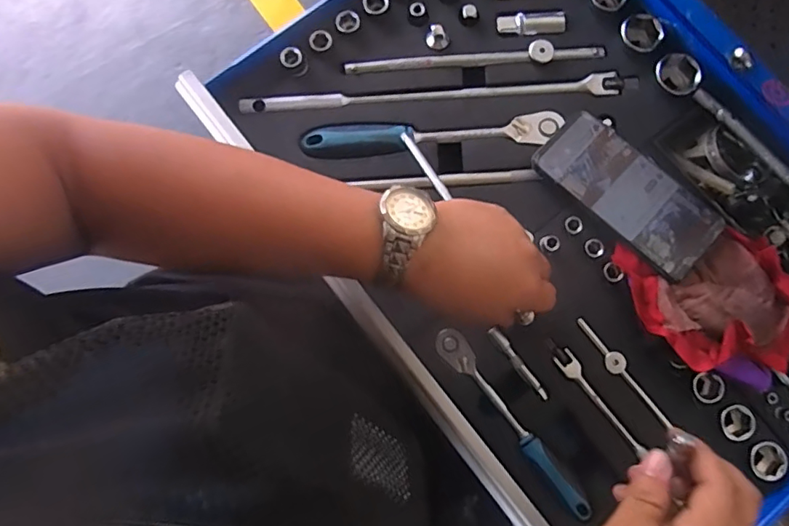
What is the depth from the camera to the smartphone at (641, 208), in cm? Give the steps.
Edges: (557, 132), (704, 255)
True size parallel to the image plane ≈ 16.8 cm
Size in pixels = √((704 - 557)² + (255 - 132)²) = 192 px
Focal length ≈ 530 px
Distance = focal length · true size / size in pixels = 530 · 16.8 / 192 = 46.4 cm
